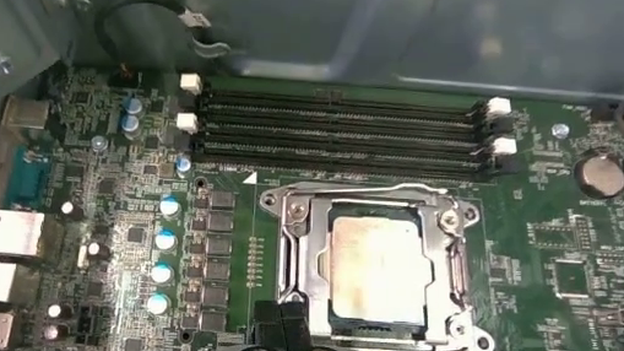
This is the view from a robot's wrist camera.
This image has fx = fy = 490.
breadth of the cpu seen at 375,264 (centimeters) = 4.5
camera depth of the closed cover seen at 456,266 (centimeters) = 21.2
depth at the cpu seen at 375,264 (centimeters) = 20.9
